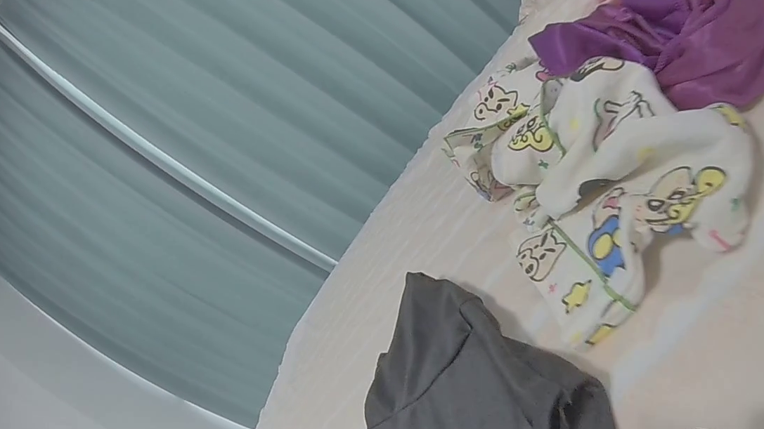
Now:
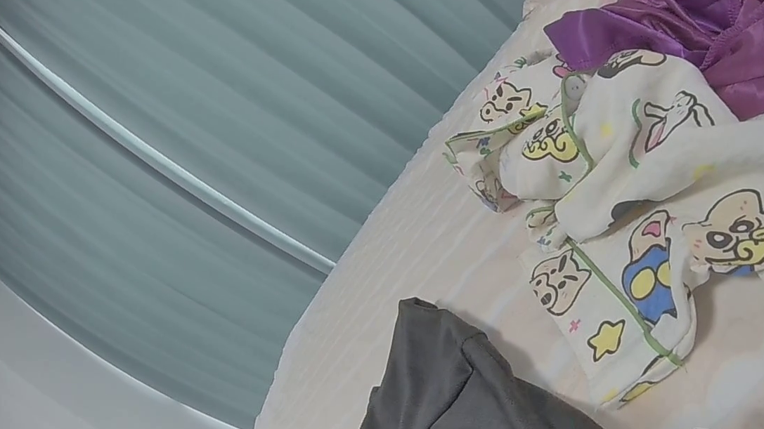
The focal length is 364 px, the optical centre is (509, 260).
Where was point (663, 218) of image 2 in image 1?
[618, 194]
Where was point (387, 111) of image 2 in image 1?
[387, 112]
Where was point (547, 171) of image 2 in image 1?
[528, 160]
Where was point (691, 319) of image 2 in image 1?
[638, 271]
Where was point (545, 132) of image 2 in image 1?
[526, 127]
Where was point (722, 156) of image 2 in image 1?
[658, 140]
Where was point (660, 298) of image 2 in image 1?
[615, 256]
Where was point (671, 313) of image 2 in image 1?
[621, 266]
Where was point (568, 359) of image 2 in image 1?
[546, 315]
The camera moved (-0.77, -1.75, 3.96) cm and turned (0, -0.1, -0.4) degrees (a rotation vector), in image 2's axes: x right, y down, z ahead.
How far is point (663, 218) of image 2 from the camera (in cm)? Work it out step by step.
In image 1: (618, 194)
Lens distortion: small
Without the rotation = (618, 194) rotated by (0, 0.1, 0.4) degrees = (619, 195)
Shift in x = 619 - 663 = -44 px
Pixels from centre = 619 - 509 = 110 px
Depth = (focal length * move right - pixels from centre * move ahead) / shift = (364 * (-0.77) - 110 * 3.96) / (-44) = (-280.28 - 435.6) / (-44) = -715.88 / (-44) = 16.3 cm
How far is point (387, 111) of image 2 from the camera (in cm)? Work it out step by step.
In image 1: (387, 112)
Lens distortion: too large to triangulate
Depth ~ 132.3 cm
